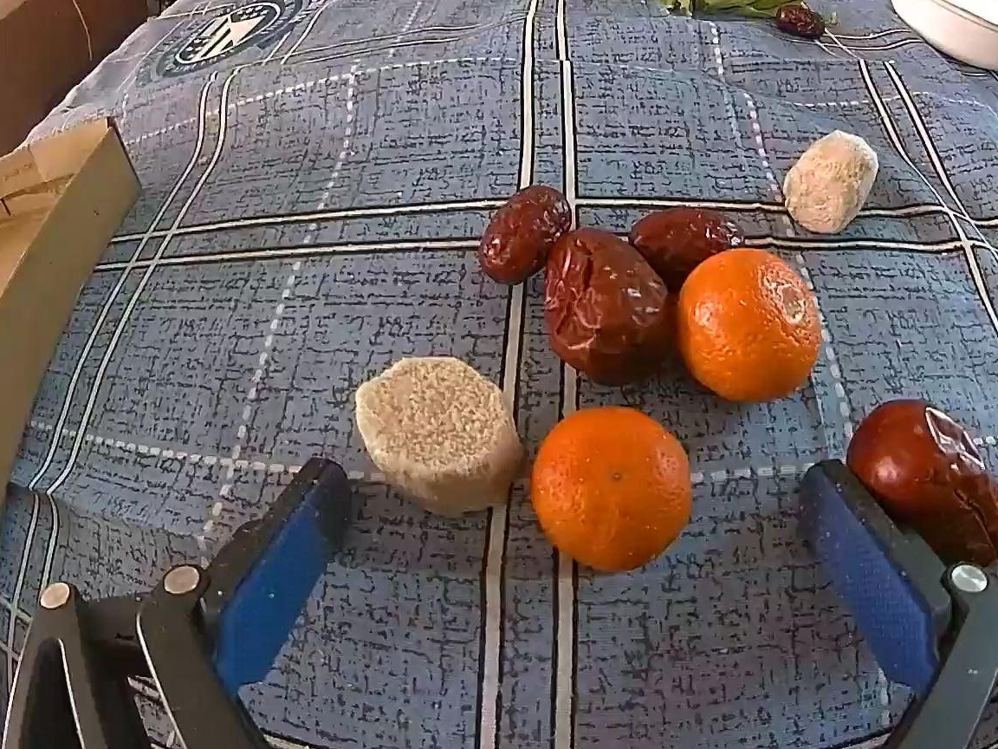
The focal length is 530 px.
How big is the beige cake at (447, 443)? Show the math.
True size ≈ 3.6 cm
Edge pixels: (396, 362), (488, 508)
Apparent size = √((488 − 396)² + (508 − 362)²) = 173 px
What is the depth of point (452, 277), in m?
0.149
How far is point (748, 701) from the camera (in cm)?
8.3
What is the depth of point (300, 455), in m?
0.116
